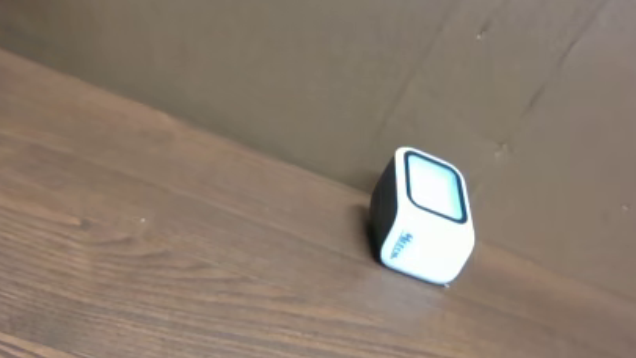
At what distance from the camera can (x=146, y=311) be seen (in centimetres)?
32.0

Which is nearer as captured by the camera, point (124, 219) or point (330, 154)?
point (124, 219)

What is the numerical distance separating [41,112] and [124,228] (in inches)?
7.13

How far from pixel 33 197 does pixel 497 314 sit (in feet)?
1.482

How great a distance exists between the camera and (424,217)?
50.6 centimetres

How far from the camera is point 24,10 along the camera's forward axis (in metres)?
0.554

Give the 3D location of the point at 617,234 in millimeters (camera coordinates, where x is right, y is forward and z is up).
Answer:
(399, 714, -76)

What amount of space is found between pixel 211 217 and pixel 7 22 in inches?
13.78

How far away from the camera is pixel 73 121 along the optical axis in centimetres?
48.5

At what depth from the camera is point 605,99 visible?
630 mm

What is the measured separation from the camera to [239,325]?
1.144 feet

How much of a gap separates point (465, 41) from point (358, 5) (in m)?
0.126

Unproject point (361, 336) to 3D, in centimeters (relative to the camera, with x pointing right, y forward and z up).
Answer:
(3.4, 40.2, -12.5)

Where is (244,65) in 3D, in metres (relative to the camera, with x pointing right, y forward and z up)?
(-0.086, 0.593, 0.130)

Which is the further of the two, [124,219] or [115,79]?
[115,79]

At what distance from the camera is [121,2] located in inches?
21.92

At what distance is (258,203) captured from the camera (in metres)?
0.511

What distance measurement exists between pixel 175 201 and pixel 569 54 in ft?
1.519

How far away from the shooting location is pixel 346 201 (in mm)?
611

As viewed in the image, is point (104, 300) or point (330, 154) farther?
point (330, 154)

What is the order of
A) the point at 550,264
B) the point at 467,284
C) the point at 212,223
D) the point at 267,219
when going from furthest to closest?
1. the point at 550,264
2. the point at 467,284
3. the point at 267,219
4. the point at 212,223

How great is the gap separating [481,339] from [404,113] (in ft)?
0.901

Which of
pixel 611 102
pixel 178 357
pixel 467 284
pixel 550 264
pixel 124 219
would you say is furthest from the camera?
pixel 550 264
